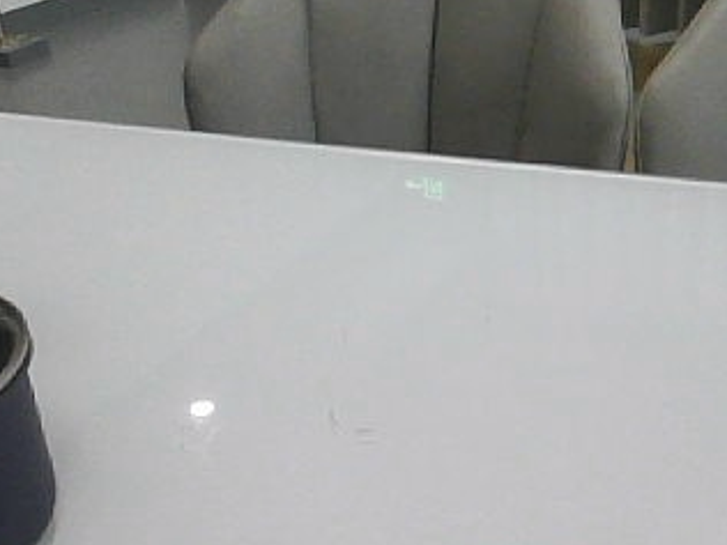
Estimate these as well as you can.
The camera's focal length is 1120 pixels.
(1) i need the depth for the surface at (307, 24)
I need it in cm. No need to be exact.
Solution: 124 cm
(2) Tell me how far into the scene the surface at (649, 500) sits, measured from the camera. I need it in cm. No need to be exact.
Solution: 50 cm
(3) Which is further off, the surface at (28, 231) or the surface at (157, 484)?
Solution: the surface at (28, 231)
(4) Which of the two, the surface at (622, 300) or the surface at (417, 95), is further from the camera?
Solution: the surface at (417, 95)
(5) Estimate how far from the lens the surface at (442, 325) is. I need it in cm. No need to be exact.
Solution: 67 cm
